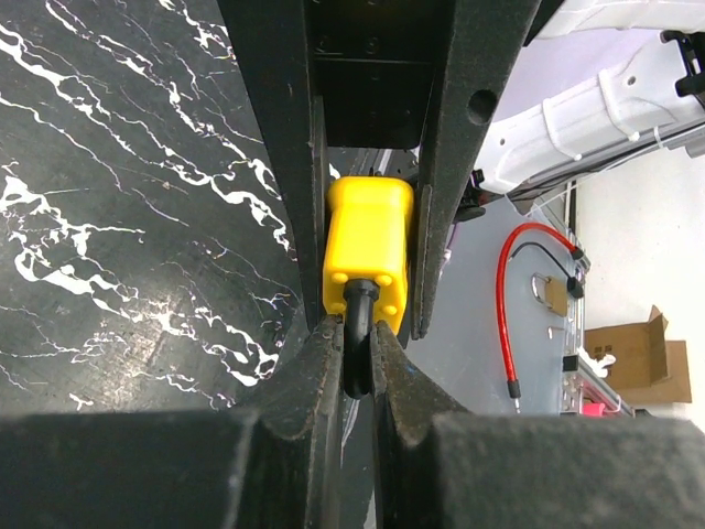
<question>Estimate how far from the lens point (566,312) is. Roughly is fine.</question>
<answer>~885 mm</answer>
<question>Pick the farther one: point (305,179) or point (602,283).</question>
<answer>point (602,283)</answer>
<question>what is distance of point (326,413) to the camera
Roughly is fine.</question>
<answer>~76 mm</answer>
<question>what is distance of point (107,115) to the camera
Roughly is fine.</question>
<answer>~390 mm</answer>
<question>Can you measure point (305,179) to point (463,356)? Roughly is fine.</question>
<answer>~544 mm</answer>
